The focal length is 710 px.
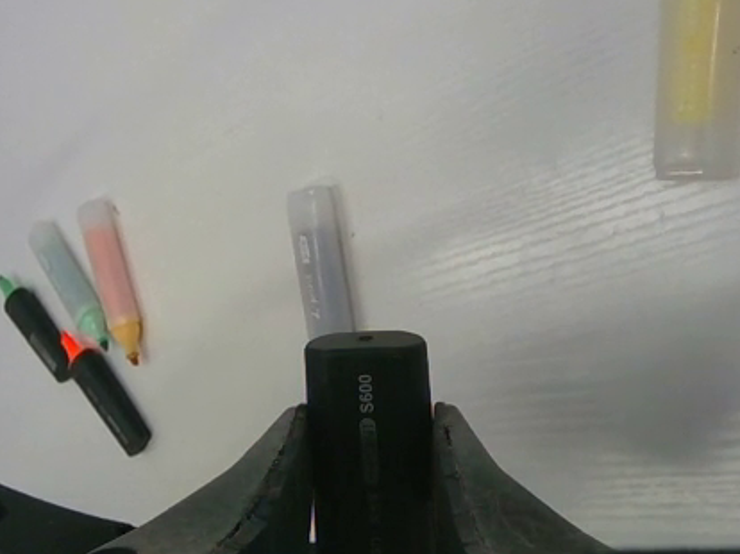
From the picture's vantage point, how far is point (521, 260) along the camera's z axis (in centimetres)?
27.2

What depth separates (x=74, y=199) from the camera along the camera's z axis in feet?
1.535

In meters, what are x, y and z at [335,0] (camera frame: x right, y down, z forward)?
(-0.015, -0.119, 0.317)

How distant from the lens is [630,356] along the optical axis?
248 mm

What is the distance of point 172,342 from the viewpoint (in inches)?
16.50

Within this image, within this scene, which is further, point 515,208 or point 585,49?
point 515,208

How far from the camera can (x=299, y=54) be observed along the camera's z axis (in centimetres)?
33.3

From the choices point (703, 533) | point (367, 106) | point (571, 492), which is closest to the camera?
point (703, 533)

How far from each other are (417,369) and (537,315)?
0.476 ft

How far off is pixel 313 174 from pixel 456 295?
9.4cm

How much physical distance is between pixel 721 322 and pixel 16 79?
0.469 m

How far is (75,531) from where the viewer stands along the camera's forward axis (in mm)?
160

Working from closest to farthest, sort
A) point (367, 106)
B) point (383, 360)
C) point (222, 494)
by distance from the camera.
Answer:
point (222, 494)
point (383, 360)
point (367, 106)

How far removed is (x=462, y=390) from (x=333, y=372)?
169 millimetres

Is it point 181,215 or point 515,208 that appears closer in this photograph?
point 515,208

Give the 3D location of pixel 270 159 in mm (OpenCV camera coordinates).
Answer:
(-48, -56, 352)

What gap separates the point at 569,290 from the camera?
260 mm

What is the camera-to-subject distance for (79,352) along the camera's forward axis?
460 mm

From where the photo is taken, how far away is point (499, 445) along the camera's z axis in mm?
286

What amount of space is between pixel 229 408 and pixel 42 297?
203 millimetres

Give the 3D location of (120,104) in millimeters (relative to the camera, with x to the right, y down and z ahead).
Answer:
(-145, -100, 424)

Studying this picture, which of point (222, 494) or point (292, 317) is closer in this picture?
point (222, 494)

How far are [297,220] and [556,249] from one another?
0.406 feet
